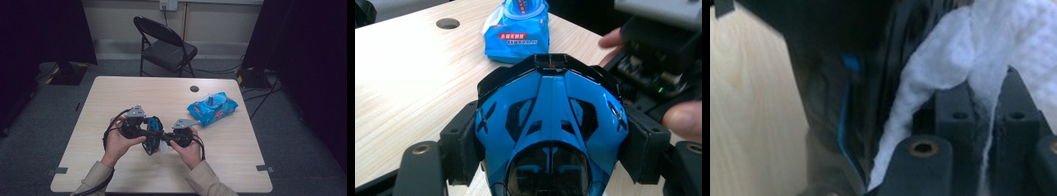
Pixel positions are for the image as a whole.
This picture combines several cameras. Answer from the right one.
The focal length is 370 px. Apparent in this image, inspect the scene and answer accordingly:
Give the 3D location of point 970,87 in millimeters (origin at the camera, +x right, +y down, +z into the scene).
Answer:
(22, -2, 89)

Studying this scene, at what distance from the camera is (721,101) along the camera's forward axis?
0.308 meters

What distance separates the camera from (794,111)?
0.269m

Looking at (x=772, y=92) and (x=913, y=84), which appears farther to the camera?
(x=772, y=92)

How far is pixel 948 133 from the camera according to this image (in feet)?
0.245

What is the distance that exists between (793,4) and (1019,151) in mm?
50

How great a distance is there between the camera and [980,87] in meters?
0.088

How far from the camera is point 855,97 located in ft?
0.323

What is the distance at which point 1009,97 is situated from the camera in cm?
7.8

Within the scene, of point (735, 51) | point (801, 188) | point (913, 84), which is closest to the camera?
point (913, 84)

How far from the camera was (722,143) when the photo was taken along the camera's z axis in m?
0.274

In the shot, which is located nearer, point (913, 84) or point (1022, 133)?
point (1022, 133)

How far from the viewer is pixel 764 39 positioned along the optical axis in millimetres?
352

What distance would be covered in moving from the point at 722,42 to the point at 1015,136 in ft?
1.169

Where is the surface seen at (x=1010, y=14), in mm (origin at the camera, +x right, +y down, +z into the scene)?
(34, -22, 91)

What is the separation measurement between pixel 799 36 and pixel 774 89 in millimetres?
249

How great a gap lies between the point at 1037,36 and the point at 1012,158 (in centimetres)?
3.8
